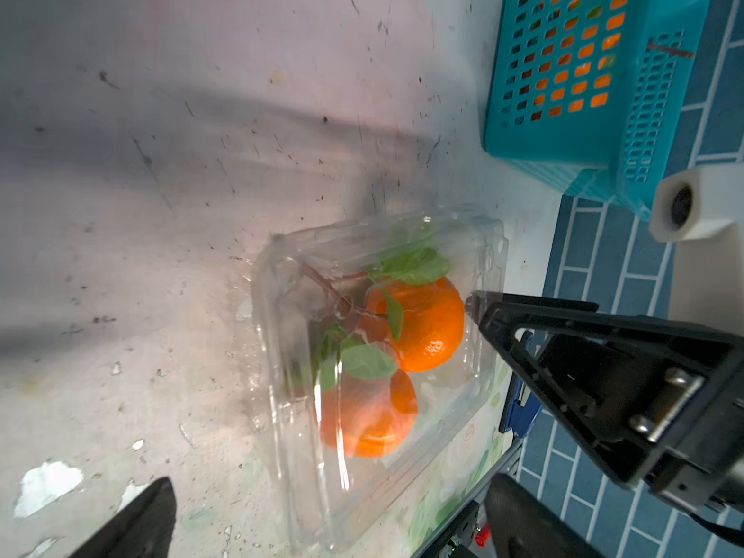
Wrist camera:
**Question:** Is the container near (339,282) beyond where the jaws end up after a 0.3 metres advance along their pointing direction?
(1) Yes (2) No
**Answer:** 2

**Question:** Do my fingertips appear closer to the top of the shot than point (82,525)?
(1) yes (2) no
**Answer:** 1

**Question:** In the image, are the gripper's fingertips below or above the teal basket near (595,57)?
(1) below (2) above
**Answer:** 1

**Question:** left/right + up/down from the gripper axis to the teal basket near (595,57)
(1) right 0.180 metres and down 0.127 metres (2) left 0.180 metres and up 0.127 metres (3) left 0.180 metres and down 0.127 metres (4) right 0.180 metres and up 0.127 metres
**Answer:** 4

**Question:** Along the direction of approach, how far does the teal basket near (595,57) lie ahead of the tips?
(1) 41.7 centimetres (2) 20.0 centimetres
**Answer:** 2

